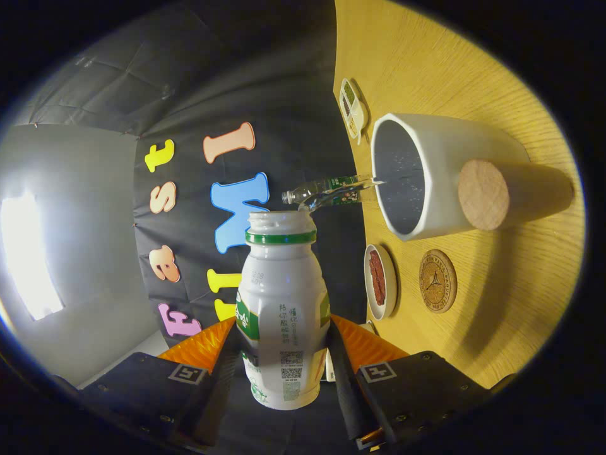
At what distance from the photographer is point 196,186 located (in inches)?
28.92

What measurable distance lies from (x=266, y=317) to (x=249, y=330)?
0.051 feet

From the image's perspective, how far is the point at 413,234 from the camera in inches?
3.58

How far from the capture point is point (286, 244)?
9.6cm

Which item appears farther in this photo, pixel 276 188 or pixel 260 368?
pixel 276 188

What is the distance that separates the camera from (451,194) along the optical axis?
2.74 inches

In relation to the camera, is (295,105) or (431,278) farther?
(295,105)

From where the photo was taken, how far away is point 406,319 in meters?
0.29

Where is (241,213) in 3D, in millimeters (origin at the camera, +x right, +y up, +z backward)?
(-224, 61, -731)

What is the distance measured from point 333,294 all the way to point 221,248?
1.541 feet

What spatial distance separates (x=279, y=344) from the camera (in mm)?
92

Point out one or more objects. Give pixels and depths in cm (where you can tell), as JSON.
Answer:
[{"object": "coaster", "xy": [437, 280], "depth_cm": 20.0}, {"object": "table", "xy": [445, 57]}]

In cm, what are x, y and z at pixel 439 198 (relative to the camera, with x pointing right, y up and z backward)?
(5.6, 1.4, -7.1)

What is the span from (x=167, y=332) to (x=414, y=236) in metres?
1.31

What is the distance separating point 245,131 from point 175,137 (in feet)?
1.14

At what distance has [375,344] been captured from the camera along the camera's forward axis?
8.9cm

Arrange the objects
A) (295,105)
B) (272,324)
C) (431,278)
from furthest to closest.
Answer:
(295,105) > (431,278) > (272,324)

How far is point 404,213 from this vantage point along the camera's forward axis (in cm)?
11.3
